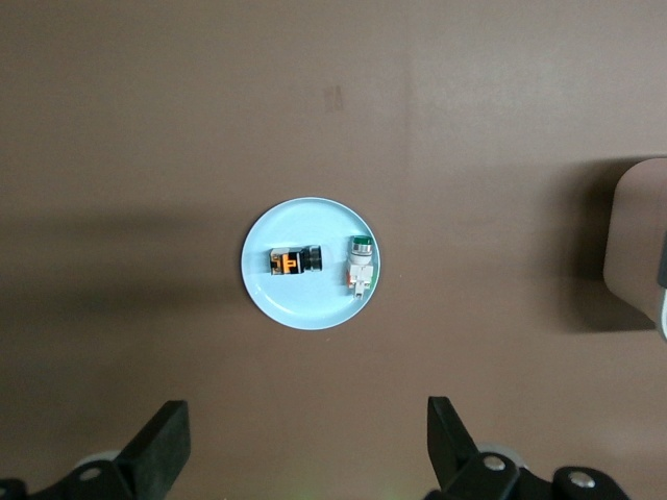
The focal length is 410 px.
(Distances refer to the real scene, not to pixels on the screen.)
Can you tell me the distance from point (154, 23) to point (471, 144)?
418 mm

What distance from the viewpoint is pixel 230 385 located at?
603mm

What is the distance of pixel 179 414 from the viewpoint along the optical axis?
140mm

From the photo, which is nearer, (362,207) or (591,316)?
(362,207)

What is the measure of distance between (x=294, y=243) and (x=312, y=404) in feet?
0.838

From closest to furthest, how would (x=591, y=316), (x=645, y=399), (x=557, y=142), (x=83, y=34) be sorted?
(x=83, y=34)
(x=557, y=142)
(x=591, y=316)
(x=645, y=399)

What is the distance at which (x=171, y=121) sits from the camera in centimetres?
50.5

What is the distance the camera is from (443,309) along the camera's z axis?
1.926ft

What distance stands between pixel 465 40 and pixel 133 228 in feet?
1.607

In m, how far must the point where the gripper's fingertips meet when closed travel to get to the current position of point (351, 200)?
0.401

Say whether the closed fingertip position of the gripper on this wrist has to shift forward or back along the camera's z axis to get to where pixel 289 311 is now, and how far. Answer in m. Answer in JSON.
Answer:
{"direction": "forward", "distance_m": 0.407}

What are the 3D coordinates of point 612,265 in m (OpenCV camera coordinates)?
(0.377, 0.015, 0.548)

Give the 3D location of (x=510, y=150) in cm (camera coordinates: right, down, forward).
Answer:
(22.9, -13.8, 53.3)

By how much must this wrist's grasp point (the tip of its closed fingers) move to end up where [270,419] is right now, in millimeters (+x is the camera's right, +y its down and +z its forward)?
(-92, 192, 456)

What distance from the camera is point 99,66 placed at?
1.592ft

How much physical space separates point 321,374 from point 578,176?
458 mm

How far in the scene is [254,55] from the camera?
1.608 feet

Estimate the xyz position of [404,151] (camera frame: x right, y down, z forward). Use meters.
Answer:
(0.089, -0.134, 0.527)

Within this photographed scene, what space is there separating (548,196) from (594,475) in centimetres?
52.7

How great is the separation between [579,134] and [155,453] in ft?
1.964

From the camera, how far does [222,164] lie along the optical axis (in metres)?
0.521

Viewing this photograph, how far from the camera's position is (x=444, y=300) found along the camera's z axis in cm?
58.3

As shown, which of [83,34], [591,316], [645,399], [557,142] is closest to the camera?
[83,34]

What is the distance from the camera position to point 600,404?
0.639m

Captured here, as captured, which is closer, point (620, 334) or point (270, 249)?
point (270, 249)

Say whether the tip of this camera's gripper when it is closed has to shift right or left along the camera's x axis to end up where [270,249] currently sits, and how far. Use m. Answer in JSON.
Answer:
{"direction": "left", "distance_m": 0.080}

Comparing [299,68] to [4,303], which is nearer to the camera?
[299,68]
